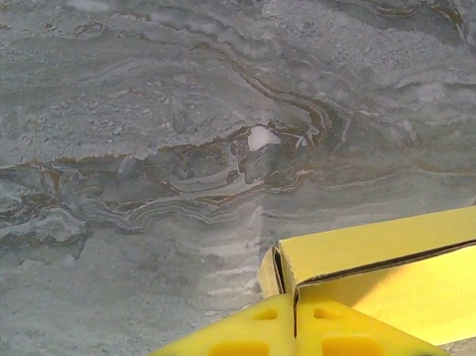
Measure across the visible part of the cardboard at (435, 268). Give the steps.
True size ~ 3.8 cm
Edges: (426, 215), (448, 342)
Size in pixels = sqrt((448 - 426)**2 + (342 - 215)**2) = 129 px
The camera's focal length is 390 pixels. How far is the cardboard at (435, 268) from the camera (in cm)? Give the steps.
Distance from the camera = focal length * true size / size in pixels = 390 * 3.8 / 129 = 11.5 cm
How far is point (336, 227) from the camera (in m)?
0.246
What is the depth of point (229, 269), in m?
0.231
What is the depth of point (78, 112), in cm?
26.6
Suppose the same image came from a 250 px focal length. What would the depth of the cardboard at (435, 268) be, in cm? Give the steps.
Distance from the camera = focal length * true size / size in pixels = 250 * 3.8 / 129 = 7.4 cm
